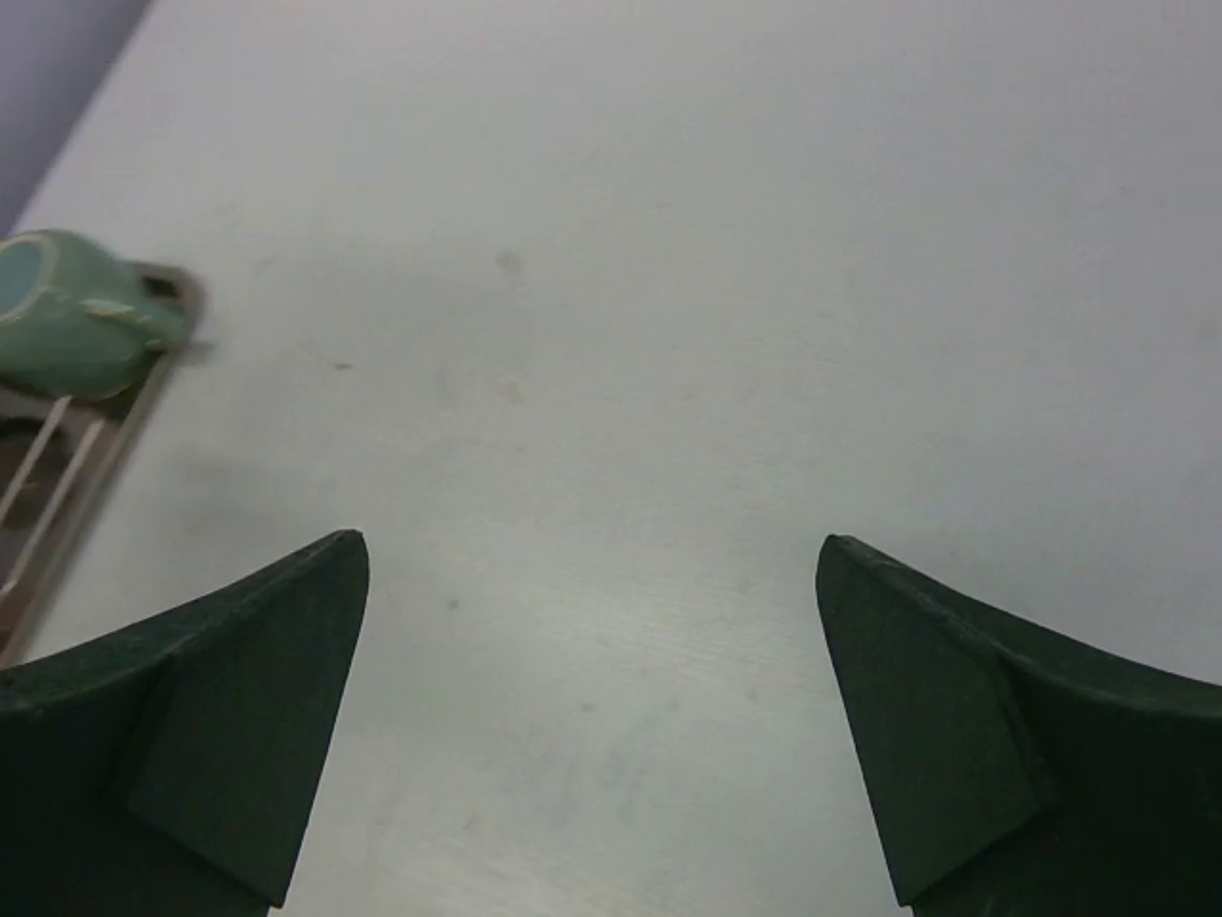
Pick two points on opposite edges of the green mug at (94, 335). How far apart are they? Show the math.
Actual span ≈ 10.7 cm
Opposite edges: (94, 243), (94, 400)
Apparent span = 400 − 243 = 157 px
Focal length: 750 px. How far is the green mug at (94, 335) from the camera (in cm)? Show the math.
Depth = focal length × actual span ÷ apparent span = 750 × 10.7 ÷ 157 = 51.1 cm
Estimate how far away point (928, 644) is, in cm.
10.0
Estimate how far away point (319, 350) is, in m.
0.499
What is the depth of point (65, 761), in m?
0.065
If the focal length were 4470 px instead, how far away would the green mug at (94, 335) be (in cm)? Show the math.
Depth = focal length × actual span ÷ apparent span = 4470 × 10.7 ÷ 157 = 304.6 cm
